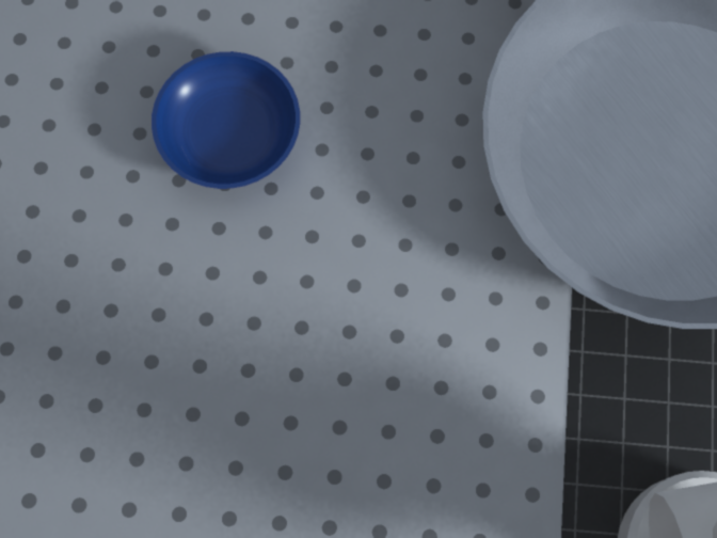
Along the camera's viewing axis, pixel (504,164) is 66 centimeters out.
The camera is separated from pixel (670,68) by 70 centimeters.
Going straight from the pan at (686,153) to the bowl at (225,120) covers 29 centimeters.
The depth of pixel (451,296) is 67 centimeters.
